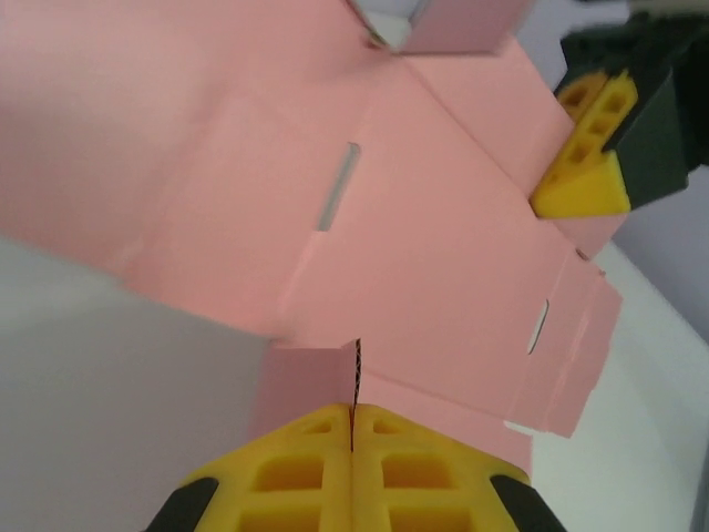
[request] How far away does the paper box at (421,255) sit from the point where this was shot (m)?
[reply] around 0.173 metres
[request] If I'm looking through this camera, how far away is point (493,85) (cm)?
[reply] around 16.7 centimetres
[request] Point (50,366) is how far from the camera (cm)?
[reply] around 19.8 centimetres
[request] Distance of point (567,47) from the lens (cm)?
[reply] around 21.0 centimetres
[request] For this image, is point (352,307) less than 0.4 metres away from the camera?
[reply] yes
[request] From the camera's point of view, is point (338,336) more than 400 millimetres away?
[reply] no
